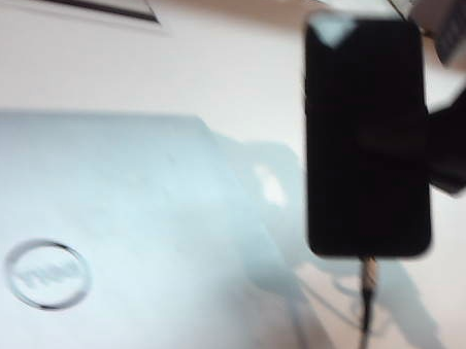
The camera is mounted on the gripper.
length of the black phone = 0.160 meters.
